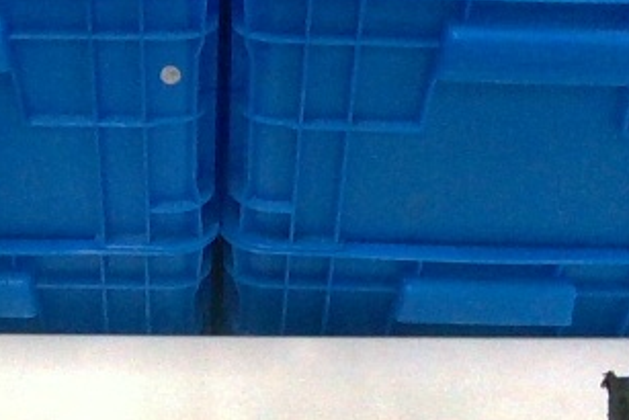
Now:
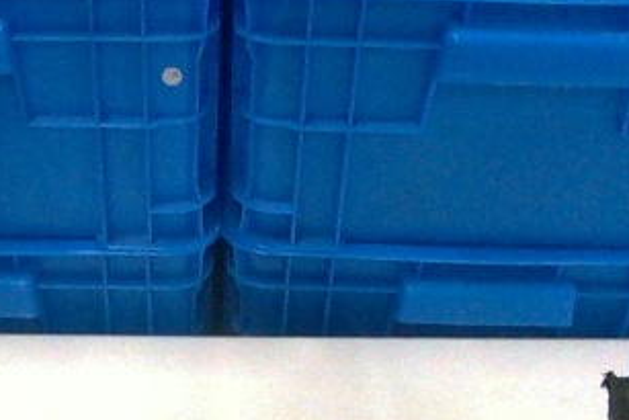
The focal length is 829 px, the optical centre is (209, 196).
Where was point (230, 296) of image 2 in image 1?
[229, 295]
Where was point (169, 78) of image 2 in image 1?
[167, 77]
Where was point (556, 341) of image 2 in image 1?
[556, 340]
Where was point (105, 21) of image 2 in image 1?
[103, 20]
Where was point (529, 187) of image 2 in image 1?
[529, 186]
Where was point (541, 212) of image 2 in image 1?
[541, 210]
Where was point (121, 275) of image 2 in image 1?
[120, 275]
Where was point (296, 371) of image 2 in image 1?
[295, 371]
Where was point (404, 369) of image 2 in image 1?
[404, 369]
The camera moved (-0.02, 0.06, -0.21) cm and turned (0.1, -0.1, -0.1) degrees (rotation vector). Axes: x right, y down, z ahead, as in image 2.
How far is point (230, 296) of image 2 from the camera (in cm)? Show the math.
Same point in image 1: (229, 295)
Lens distortion: small
Without the rotation = (229, 295) rotated by (-0.1, 0.1, 0.1) degrees = (230, 297)
Shift in y = 297 - 296 = 1 px, too small to triangulate
Estimated depth ≈ 52.8 cm
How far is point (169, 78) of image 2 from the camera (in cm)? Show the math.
Same point in image 1: (167, 77)
Lens distortion: small
Without the rotation = (167, 77) rotated by (-0.1, 0.1, 0.1) degrees = (169, 78)
Shift in x = 169 - 169 = 0 px, too small to triangulate
Estimated depth ≈ 42.8 cm
